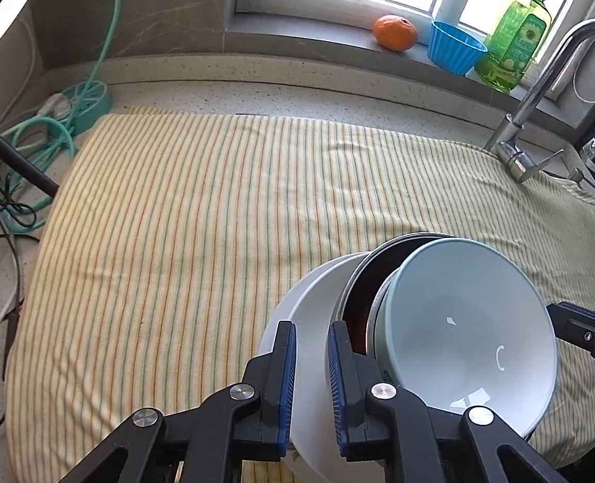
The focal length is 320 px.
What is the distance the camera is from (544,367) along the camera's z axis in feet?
0.385

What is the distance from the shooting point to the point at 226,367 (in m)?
0.215

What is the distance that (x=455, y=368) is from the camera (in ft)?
0.430

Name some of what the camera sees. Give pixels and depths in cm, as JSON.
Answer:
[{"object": "yellow striped cloth", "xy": [214, 226], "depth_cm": 27.2}, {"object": "dark metal-rimmed bowl", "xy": [362, 278], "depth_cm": 15.5}, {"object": "pale blue bowl", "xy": [466, 324], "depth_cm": 14.2}, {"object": "green soap bottle", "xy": [521, 41], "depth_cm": 37.6}, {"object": "white bowl", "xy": [312, 318], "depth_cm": 18.8}]

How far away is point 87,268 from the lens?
0.234m

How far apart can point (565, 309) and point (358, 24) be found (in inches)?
22.21

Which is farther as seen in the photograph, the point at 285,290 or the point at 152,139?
the point at 152,139

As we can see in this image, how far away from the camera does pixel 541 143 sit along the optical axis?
0.543m

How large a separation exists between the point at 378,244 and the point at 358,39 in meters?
0.377

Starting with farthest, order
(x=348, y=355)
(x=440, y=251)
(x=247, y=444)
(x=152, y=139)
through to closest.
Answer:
(x=152, y=139), (x=440, y=251), (x=348, y=355), (x=247, y=444)

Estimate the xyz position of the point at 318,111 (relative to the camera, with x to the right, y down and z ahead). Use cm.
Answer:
(3.0, -19.4, 44.7)

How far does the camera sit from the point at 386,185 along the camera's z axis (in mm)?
332

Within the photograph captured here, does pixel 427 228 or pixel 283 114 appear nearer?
pixel 427 228

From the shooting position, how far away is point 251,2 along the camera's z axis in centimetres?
44.4

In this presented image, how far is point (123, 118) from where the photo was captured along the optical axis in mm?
337

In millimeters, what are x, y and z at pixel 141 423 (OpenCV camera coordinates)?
(-39, 45, 62)

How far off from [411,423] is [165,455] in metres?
0.062

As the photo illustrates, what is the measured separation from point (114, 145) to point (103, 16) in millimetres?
263
